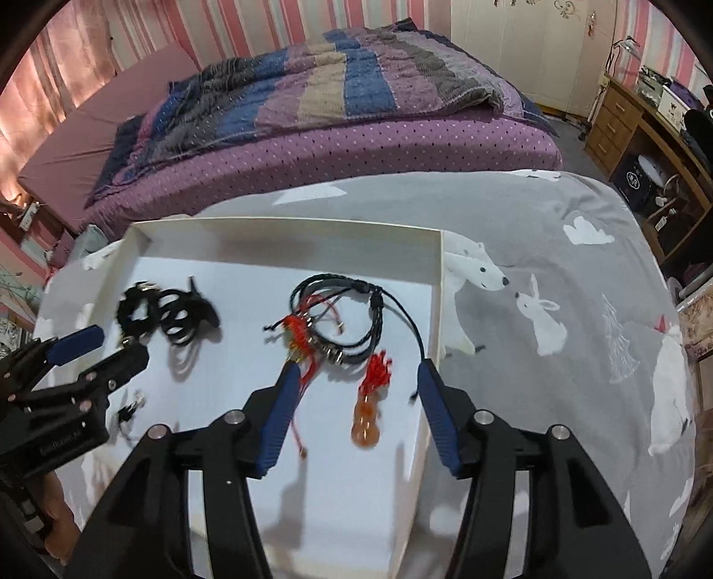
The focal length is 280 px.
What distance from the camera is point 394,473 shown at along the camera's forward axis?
14.5cm

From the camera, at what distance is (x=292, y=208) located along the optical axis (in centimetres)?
24.5

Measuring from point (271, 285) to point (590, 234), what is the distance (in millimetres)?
315

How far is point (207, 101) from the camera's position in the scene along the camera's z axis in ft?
3.30

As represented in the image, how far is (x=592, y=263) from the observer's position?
0.19 metres

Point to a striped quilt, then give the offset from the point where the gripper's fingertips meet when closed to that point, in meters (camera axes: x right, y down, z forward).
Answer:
[339,76], offset (-0.075, -0.940, 0.756)

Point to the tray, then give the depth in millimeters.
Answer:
(285, 227), 204 millimeters

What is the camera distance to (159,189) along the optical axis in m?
0.81

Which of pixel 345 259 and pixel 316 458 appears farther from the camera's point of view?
pixel 345 259

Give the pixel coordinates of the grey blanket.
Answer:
(557, 312)

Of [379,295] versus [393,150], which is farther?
[393,150]

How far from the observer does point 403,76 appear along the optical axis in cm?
81.7

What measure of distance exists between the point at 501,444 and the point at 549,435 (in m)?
0.02

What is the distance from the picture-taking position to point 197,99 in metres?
1.04

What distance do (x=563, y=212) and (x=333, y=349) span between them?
26.3 centimetres

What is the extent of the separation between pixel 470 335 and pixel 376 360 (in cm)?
6.8

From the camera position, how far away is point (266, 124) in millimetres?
769

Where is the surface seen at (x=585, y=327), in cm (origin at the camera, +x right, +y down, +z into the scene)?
(18.7, 2.8, 16.6)

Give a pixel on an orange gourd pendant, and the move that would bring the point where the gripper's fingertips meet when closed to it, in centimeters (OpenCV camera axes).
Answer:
(368, 423), offset (0.6, 4.6, 2.9)

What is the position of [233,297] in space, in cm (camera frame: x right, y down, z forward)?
(-10.2, 0.4, 21.2)

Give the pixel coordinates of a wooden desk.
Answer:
(624, 116)

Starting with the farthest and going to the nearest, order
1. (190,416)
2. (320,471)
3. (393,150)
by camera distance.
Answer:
(393,150) → (190,416) → (320,471)
